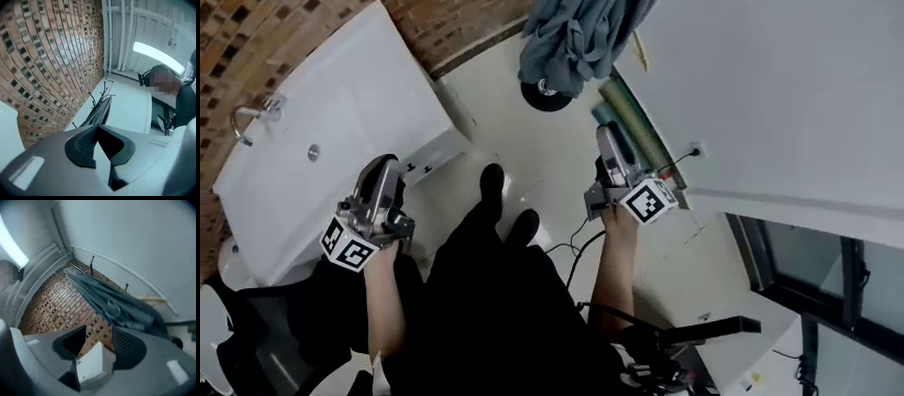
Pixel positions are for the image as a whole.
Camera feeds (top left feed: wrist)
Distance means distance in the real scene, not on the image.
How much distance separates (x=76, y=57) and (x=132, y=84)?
1517 millimetres

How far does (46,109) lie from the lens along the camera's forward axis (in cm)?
47.8

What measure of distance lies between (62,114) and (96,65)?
1049 millimetres

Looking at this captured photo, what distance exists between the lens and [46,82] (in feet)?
1.311

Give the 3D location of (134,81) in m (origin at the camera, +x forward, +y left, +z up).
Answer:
(1.524, -1.094, 0.507)

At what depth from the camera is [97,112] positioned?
50.7 cm

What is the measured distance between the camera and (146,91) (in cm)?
129.9

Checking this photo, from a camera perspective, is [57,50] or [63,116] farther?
[63,116]

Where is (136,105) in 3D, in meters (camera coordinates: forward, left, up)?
(1.110, -0.840, -0.155)

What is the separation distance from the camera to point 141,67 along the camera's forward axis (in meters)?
1.305

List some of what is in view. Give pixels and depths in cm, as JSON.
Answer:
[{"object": "rack", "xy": [99, 100], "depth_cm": 76.5}]

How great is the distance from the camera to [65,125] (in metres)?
0.862

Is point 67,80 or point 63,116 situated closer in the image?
point 67,80

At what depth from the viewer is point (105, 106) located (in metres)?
0.557

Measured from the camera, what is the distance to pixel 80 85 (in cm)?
87.1

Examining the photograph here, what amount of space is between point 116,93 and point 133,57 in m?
1.113

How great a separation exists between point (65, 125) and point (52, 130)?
24.4cm

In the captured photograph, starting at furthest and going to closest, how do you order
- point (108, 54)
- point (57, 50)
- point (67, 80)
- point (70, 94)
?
1. point (108, 54)
2. point (70, 94)
3. point (67, 80)
4. point (57, 50)
